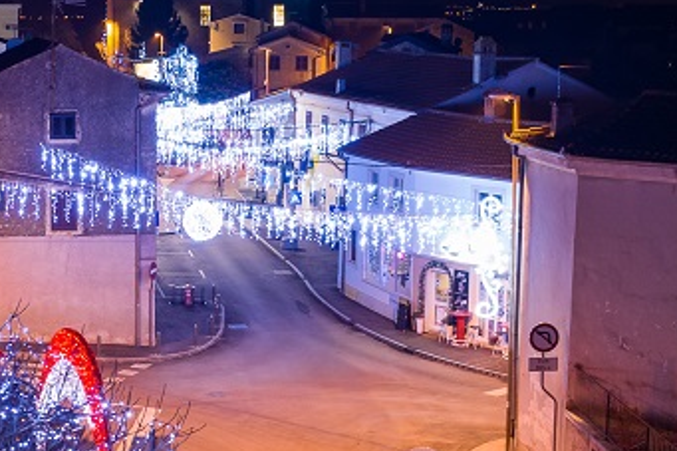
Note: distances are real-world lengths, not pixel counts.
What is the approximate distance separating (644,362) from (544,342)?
1.82 meters

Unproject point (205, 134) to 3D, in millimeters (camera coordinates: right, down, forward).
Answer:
(-7862, -5393, 76477)

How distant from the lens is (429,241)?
4040 cm

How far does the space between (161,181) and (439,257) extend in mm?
36266

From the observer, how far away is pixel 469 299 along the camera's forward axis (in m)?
39.7

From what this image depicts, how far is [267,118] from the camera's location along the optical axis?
71.9 meters

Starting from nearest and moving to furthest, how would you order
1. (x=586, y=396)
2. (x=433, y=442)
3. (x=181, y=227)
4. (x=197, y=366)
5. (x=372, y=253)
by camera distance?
1. (x=586, y=396)
2. (x=433, y=442)
3. (x=197, y=366)
4. (x=372, y=253)
5. (x=181, y=227)

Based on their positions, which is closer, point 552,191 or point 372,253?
point 552,191

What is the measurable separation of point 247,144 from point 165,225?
427 inches

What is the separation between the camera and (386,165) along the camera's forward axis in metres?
43.4

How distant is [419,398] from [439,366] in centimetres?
380

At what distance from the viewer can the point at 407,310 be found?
1618 inches

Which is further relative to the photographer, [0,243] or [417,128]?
[417,128]

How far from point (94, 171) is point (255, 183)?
31.2 m

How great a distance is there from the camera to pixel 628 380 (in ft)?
80.3

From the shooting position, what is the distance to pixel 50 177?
125 ft

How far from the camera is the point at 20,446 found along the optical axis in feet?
45.8

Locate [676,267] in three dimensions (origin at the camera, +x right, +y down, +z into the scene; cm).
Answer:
(597, 75, 2385)

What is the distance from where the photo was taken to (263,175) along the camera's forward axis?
6897cm

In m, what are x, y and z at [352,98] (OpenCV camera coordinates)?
(0.59, -5.77, 59.48)

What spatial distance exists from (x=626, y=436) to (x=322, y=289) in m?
24.8

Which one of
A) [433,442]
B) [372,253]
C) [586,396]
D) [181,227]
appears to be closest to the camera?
[586,396]

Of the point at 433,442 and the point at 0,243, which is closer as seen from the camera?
the point at 433,442
